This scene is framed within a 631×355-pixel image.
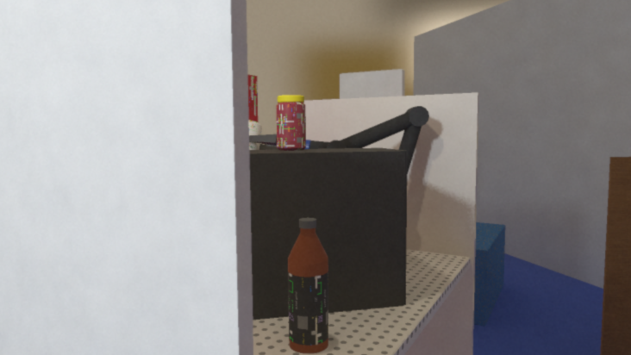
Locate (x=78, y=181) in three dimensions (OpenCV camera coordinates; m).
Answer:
(-0.248, 0.004, 0.471)

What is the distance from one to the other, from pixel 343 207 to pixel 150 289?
20.93 inches

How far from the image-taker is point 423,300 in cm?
99.6

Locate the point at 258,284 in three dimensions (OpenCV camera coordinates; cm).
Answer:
(-11.3, 21.3, 89.4)

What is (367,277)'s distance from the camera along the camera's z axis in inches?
37.04

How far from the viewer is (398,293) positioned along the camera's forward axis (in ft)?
3.146

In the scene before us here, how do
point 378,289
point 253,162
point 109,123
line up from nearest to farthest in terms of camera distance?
point 109,123
point 253,162
point 378,289

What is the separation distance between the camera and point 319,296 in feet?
2.486

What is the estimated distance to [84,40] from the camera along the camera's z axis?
44.5cm

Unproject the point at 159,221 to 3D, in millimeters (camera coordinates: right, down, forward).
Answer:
(-143, 40, 415)

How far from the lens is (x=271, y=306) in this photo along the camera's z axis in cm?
90.4

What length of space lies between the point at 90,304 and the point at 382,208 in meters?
0.593

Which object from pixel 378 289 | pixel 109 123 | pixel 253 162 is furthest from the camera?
pixel 378 289

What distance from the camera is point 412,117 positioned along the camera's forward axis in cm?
123.2

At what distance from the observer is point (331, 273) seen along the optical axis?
0.923m

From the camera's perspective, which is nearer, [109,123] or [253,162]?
[109,123]

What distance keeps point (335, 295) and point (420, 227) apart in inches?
21.57

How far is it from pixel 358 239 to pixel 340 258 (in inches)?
2.12

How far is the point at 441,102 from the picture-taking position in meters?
1.321

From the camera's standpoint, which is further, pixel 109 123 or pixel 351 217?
pixel 351 217

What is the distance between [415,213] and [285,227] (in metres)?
0.622

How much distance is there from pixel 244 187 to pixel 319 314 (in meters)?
0.448
